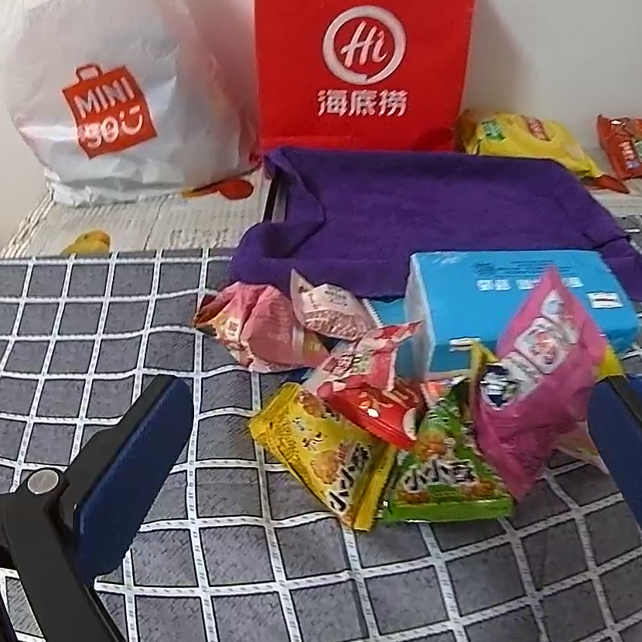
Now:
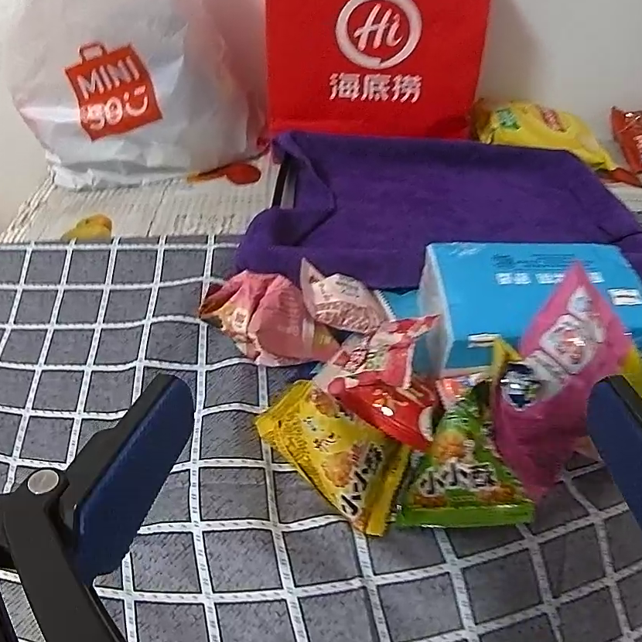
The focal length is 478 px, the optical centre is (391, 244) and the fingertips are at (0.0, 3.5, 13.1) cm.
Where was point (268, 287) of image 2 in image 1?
[259, 297]
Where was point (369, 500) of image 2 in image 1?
[356, 497]
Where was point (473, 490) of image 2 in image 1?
[454, 486]
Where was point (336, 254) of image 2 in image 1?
[326, 265]
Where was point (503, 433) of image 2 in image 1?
[484, 432]
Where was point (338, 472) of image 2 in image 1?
[326, 470]
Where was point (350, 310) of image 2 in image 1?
[337, 318]
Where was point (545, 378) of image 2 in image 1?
[520, 378]
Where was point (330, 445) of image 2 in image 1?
[318, 444]
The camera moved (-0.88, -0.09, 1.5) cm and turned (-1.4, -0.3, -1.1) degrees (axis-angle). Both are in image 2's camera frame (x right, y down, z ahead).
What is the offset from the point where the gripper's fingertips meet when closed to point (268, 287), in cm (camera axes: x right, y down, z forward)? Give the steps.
In image 1: (259, 297)
Lens distortion: small
With the camera's turn undone = (259, 297) rotated by (1.4, 0.3, 1.1) degrees = (261, 283)
Disparity in x = 261 - 268 = -7 px, too small to triangulate
Depth by eye ≈ 28.8 cm
Right of the camera ≈ -7.6 cm
Down from the camera ≈ 2.7 cm
Offset = (right, down, depth) - fingertips = (-7.6, 2.7, 28.8) - (0.0, 3.5, 13.1) = (-7.6, -0.8, 15.7) cm
If I closed now, would that point be between the fingertips? no
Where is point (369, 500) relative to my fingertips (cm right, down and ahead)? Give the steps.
In image 1: (356, 497)
Lens distortion: large, but it has little effect on this depth
With the camera's turn undone = (356, 497) rotated by (1.4, 0.3, 1.1) degrees = (354, 481)
Disparity in y = 481 - 500 = -19 px
Pixels from centre = 481 - 244 = 237 px
Depth = (focal length * move down - pixels from centre * move ahead) / disparity = (478 * (-0.09) - 237 * 1.5) / (-19) = (-43.02 - 355.5) / (-19) = -398.52 / (-19) = 21.0 cm
Right of the camera ≈ -1.1 cm
Down from the camera ≈ 12.6 cm
Offset = (right, down, depth) - fingertips = (-1.1, 12.6, 21.0) - (0.0, 3.5, 13.1) = (-1.1, 9.1, 7.9) cm
If I closed now, would that point be between the fingertips? no
